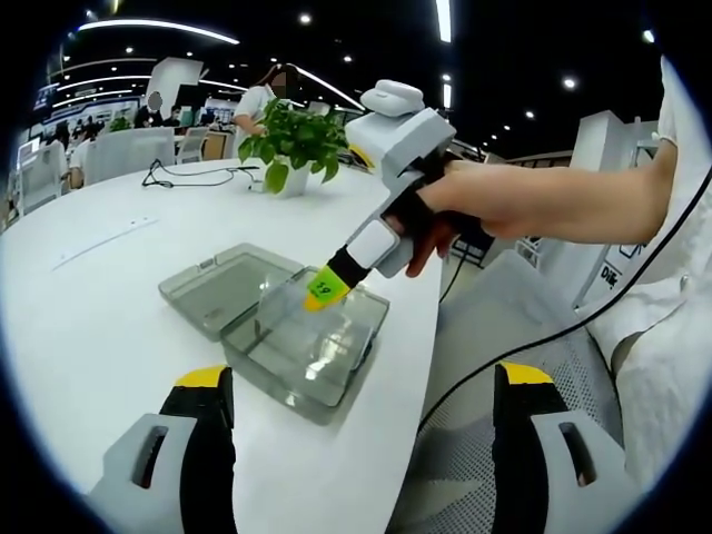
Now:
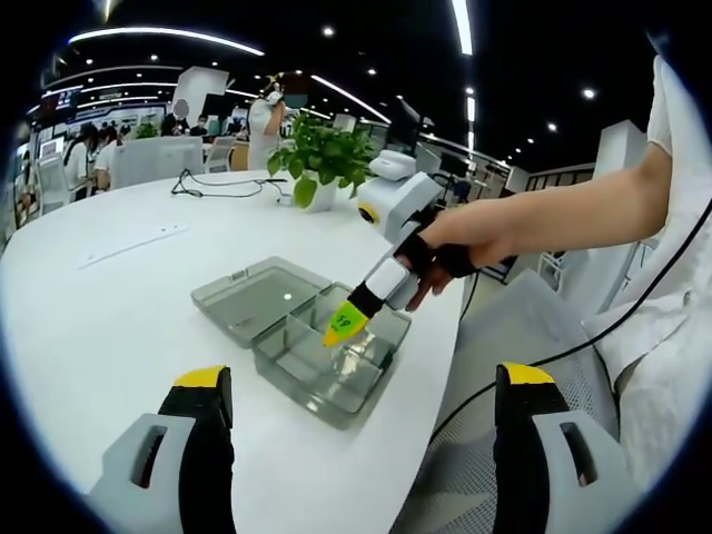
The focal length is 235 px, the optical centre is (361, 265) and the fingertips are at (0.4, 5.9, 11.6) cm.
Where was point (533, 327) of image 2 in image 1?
[516, 310]
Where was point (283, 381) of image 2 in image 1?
[256, 375]
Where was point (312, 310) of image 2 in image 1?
[283, 297]
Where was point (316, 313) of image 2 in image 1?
[288, 299]
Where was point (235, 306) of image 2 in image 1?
[203, 296]
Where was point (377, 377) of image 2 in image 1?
[356, 367]
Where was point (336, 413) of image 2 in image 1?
[315, 407]
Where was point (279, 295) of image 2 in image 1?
[252, 284]
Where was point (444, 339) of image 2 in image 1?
[425, 322]
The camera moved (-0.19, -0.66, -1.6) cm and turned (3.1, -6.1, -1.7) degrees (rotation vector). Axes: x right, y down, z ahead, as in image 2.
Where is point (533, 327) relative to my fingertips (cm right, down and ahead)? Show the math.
In image 1: (516, 310)
Lens distortion: too large to triangulate
Depth ≈ 22.4 cm
Right of the camera ≈ 21.1 cm
Down from the camera ≈ 7.6 cm
Offset = (right, down, depth) - fingertips = (21.1, 7.6, 22.4) - (0.4, 5.9, 11.6) = (20.7, 1.7, 10.8) cm
Between the fingers? no
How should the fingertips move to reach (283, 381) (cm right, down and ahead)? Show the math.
In image 1: (256, 375)
Lens distortion: too large to triangulate
Depth ≈ 18.0 cm
Right of the camera ≈ -6.9 cm
Down from the camera ≈ 10.1 cm
Offset = (right, down, depth) - fingertips = (-6.9, 10.1, 18.0) - (0.4, 5.9, 11.6) = (-7.3, 4.2, 6.4) cm
Between the fingers? no
